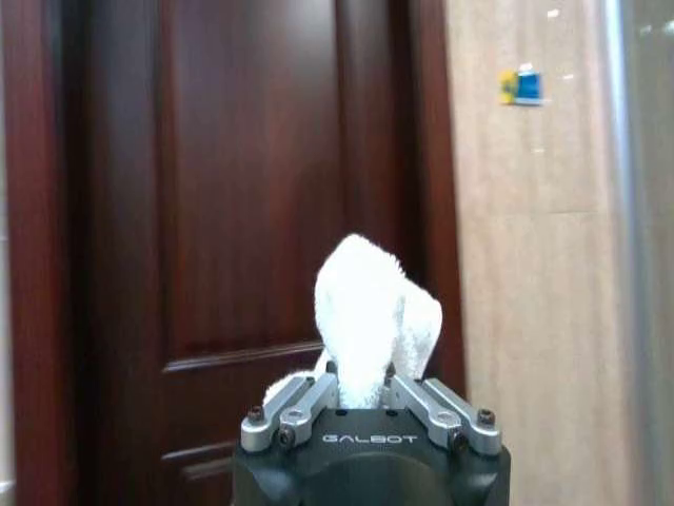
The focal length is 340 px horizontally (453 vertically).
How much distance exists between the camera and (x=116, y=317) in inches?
28.05

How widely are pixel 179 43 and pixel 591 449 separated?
1.246 meters

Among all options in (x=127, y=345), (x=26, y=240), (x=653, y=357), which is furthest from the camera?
(x=653, y=357)

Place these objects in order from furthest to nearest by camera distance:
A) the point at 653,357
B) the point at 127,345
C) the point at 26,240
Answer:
the point at 653,357 → the point at 127,345 → the point at 26,240

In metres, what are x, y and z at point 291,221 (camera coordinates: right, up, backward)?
(-0.118, 0.060, -0.815)

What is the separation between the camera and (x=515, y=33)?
34.28 inches

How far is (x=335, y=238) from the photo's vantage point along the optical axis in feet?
2.663

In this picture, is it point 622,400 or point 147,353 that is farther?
point 622,400

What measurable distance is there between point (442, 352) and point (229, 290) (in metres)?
0.489

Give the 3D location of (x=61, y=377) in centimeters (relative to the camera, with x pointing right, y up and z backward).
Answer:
(-48.1, -15.9, -58.7)

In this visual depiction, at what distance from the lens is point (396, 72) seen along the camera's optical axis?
2.847 ft

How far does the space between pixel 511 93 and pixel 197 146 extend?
0.765 meters

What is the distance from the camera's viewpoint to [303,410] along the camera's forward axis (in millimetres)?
138

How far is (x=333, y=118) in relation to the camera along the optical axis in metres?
0.846

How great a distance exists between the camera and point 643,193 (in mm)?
888

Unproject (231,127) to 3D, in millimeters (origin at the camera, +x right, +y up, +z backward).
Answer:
(-252, 221, -789)

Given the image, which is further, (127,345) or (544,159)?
(544,159)

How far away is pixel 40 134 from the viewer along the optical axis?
0.589 meters

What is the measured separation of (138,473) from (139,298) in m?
0.275

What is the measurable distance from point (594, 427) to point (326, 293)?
99.8 cm

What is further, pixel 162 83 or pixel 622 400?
pixel 622 400

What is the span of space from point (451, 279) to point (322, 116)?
16.61 inches

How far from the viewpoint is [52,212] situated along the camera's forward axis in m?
0.590
